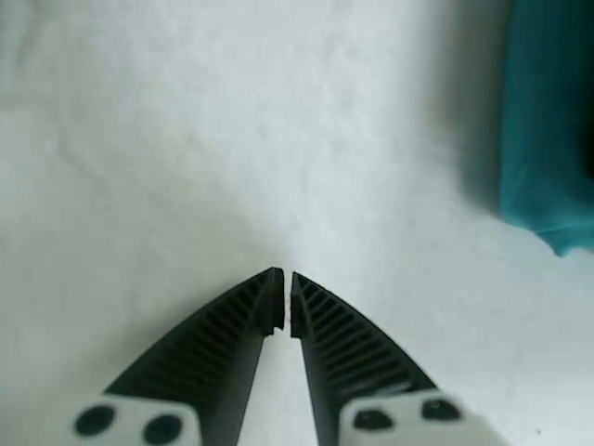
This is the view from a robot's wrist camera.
As far as I can tell, the point at column 395, row 350 is 3.7 inches from the camera.
Relative to the camera, the point at column 501, row 379 sits at a depth of 5.5 inches.
The point at column 284, row 423 appears at a camera distance of 5.1 inches.
As the crow flies, the point at column 395, row 350 to the point at column 415, row 267 is 1.9 inches.
From the viewpoint of this photo, the point at column 415, row 267 is 5.5 inches away.
From the lens, the point at column 187, row 177 is about 5.2 inches away.
